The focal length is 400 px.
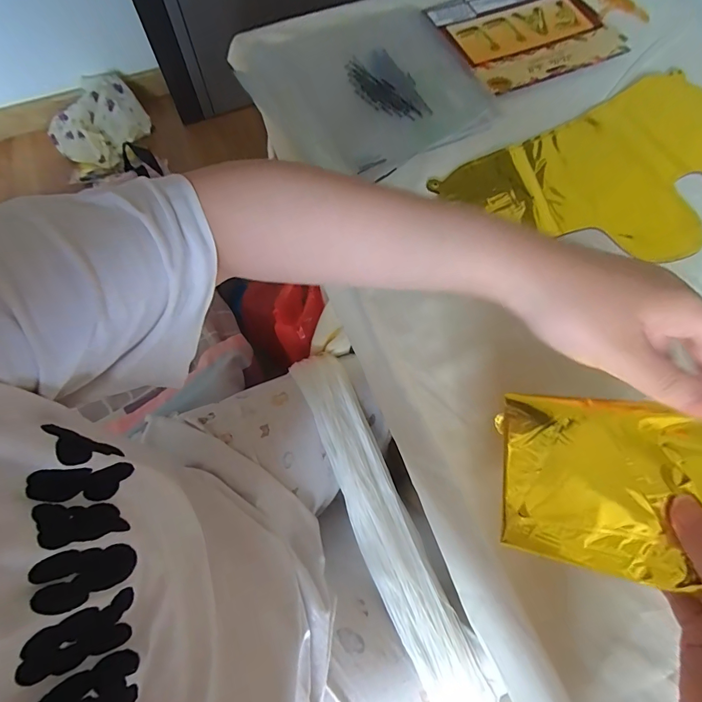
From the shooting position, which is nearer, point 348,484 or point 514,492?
point 514,492

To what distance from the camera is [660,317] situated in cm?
21.0

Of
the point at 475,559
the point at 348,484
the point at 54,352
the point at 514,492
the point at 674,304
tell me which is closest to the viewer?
the point at 674,304

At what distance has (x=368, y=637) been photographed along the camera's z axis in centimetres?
44.3

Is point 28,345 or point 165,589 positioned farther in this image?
point 165,589

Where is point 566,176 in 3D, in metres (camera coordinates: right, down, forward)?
(0.230, -0.183, 0.442)

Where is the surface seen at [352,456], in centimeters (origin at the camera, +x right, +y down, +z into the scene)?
(0.2, 14.6, 53.7)

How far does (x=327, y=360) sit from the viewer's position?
2.028ft

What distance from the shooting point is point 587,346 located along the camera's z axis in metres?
0.218

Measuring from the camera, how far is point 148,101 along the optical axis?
164.8cm

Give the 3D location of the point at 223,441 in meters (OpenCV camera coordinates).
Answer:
(-0.162, 0.117, 0.499)

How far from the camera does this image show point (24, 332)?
21.8 cm

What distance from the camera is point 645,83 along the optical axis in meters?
0.494

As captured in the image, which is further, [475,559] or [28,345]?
[475,559]

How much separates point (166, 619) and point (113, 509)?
8.4cm

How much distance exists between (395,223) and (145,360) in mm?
218

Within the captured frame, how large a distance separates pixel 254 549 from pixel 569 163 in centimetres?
53.0

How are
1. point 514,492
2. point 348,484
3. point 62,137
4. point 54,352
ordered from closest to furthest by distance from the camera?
point 54,352, point 514,492, point 348,484, point 62,137

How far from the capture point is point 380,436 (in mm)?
646

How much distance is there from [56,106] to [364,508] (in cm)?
168.3

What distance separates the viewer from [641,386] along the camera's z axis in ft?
0.692

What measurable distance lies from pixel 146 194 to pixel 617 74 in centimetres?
56.2

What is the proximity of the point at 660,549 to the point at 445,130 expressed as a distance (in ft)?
1.350
